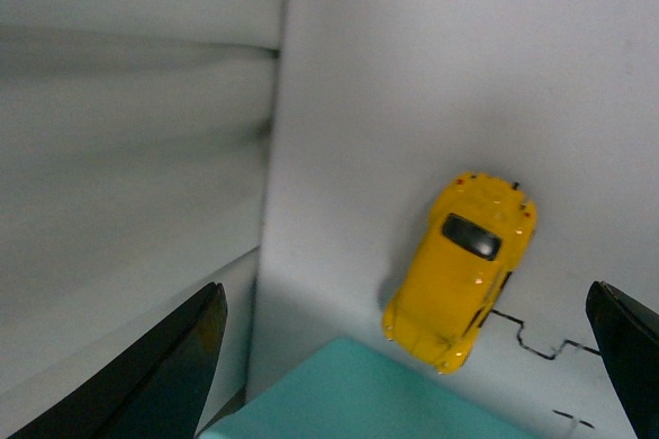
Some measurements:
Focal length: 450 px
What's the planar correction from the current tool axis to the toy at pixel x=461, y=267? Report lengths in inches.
Right by 1.4 in, down by 2.1 in
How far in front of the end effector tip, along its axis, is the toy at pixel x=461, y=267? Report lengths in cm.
7.2 cm
